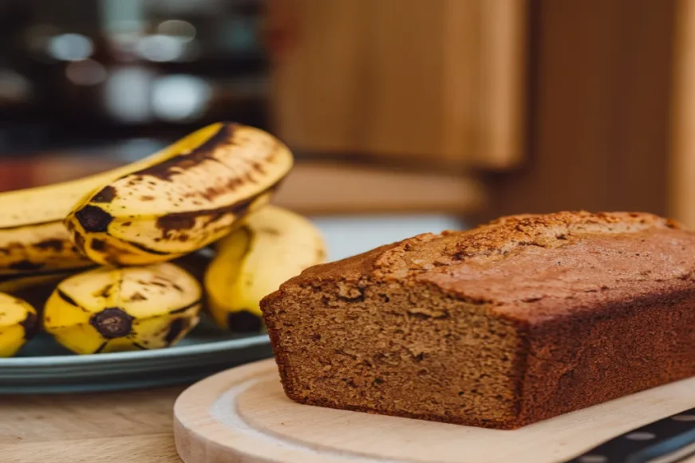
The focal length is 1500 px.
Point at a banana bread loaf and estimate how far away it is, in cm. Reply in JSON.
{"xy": [526, 318], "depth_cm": 60.9}
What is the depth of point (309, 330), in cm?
66.2
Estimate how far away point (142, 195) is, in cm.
69.9
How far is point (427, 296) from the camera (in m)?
0.63
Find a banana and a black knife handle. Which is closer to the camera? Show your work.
Banana: pixel (179, 198), depth ~ 71.0 cm
Black knife handle: pixel (655, 446), depth ~ 54.8 cm
Compare the depths: 54.8 < 71.0
Closer to the camera: black knife handle
